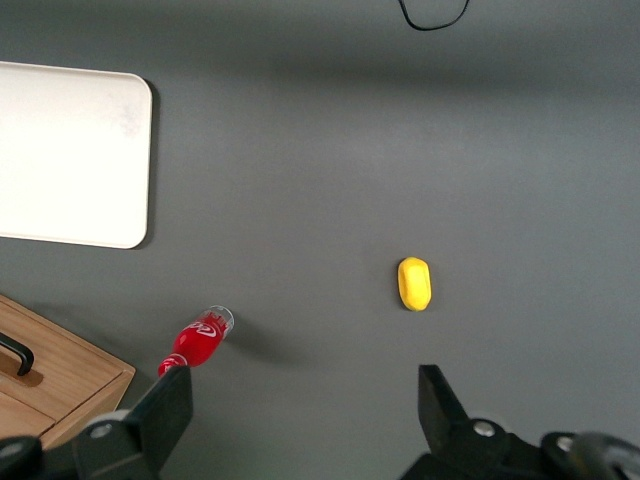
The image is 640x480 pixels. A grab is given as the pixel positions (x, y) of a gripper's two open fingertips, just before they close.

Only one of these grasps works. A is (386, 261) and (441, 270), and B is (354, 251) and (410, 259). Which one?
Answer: A

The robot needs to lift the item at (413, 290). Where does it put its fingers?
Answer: [[392, 282], [433, 281]]

